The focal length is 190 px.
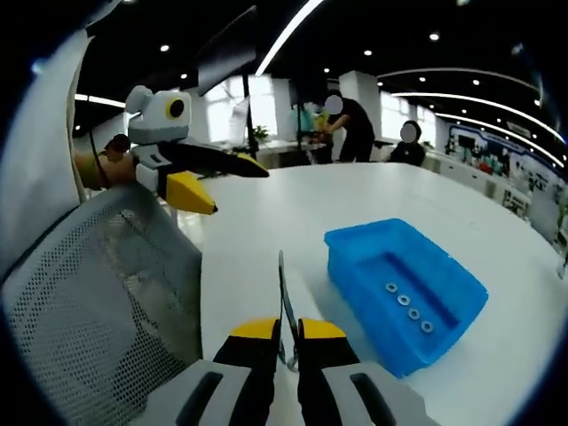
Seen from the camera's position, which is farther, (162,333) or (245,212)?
(245,212)

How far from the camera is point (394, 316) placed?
107 mm

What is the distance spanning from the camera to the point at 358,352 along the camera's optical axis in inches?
5.09

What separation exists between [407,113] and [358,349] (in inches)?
248.27

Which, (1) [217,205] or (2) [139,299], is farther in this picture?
(1) [217,205]

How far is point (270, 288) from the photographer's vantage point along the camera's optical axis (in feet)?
0.68

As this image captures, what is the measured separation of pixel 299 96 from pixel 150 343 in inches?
80.98

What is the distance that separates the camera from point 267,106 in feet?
11.80

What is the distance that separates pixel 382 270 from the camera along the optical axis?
21.4cm

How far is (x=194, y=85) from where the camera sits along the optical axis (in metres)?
2.87

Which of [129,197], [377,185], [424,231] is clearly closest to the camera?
[129,197]

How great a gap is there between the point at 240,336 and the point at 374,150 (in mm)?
3599

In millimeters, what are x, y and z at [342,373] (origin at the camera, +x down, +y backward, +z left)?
(50, -48, -19)

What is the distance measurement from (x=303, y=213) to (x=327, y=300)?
0.721 ft

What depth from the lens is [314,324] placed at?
0.307 ft

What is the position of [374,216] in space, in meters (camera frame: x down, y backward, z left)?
(-0.021, -0.353, -0.181)

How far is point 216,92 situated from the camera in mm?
3131
